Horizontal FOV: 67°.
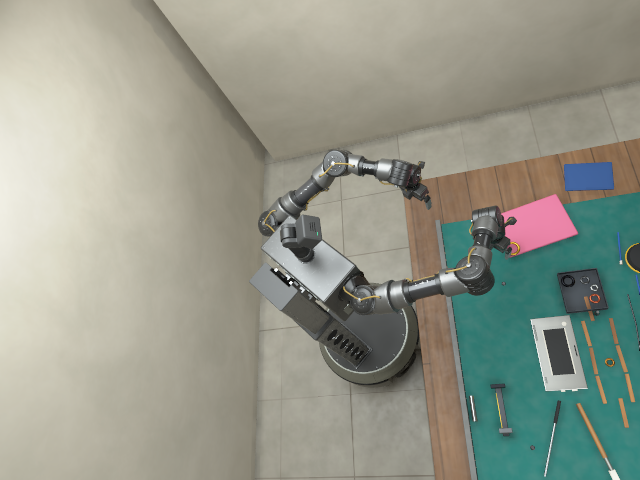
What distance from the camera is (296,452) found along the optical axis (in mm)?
2690

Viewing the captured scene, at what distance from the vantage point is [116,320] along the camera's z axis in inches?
73.65

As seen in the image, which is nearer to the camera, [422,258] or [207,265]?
[422,258]

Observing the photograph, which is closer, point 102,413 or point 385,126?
point 102,413

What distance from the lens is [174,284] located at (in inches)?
89.45

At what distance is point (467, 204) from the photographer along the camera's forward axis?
2.147 metres

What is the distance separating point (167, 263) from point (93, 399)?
0.715m

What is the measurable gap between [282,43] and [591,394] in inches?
85.03

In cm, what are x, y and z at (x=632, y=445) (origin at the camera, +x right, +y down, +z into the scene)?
(104.2, 68.5, 160.5)

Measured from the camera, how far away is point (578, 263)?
1887 mm

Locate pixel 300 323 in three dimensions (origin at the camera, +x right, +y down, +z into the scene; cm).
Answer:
(-7.3, 31.5, 181.3)

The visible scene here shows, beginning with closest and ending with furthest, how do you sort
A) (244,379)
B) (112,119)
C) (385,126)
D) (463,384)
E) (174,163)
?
(463,384)
(112,119)
(174,163)
(244,379)
(385,126)

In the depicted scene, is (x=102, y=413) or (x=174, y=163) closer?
(x=102, y=413)

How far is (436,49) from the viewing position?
8.655 feet

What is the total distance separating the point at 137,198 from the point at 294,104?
129.2 cm

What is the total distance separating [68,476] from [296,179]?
2329 mm

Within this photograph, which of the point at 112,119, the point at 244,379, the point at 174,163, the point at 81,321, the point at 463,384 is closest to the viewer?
the point at 81,321

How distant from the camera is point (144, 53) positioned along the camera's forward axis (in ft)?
7.671

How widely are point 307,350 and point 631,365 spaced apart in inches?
66.97

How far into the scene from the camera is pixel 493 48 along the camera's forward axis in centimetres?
264.1

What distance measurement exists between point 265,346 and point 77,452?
1482 millimetres

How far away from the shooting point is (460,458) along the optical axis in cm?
176.3

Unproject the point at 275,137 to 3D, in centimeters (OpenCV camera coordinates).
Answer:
(-30.6, -70.5, 331.2)
